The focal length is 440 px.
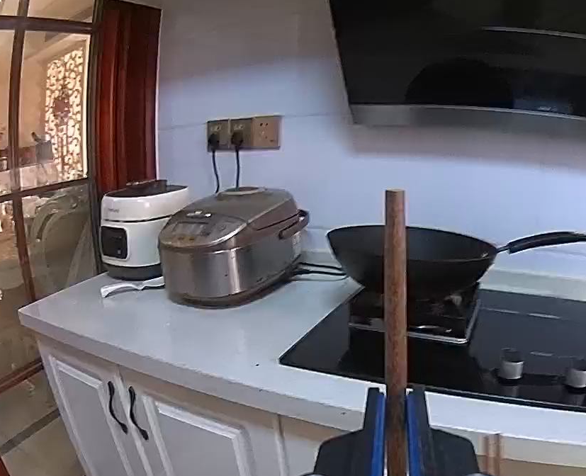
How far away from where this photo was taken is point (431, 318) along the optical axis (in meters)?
0.702

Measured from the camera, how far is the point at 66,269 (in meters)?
1.316

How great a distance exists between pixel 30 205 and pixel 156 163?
457 mm

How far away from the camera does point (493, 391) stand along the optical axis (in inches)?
20.58

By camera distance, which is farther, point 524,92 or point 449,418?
point 524,92

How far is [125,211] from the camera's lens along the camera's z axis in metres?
1.094

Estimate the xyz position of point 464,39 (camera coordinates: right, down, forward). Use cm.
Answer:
(30.6, -39.7, 74.0)

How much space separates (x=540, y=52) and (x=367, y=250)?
508mm

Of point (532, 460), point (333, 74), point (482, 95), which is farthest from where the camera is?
point (333, 74)

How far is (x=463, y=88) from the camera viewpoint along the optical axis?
2.662 ft

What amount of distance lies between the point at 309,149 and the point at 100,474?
1.078 m

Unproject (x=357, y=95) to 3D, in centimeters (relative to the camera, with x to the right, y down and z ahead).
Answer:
(13.1, -31.9, 93.4)

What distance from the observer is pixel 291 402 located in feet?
1.888

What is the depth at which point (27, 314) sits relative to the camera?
0.963 metres

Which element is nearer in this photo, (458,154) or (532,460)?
(532,460)

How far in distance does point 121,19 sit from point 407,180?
1.110m

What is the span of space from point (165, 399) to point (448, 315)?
539mm

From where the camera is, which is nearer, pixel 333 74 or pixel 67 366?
pixel 67 366

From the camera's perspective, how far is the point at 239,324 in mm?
824

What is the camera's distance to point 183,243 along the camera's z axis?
0.892m

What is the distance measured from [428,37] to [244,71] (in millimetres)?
605

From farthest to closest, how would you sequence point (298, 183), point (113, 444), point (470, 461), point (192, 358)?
point (298, 183) > point (113, 444) > point (192, 358) > point (470, 461)

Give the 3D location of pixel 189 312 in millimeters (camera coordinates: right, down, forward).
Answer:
(-222, 150, 896)
